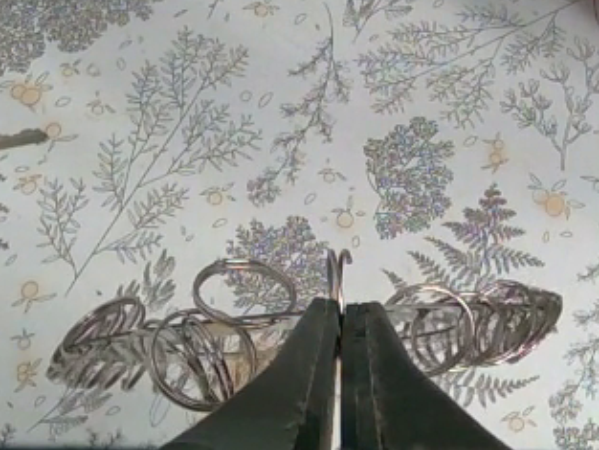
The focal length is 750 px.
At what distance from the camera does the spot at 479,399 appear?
39.5 centimetres
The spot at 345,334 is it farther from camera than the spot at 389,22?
nope
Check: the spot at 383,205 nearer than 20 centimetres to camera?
nope
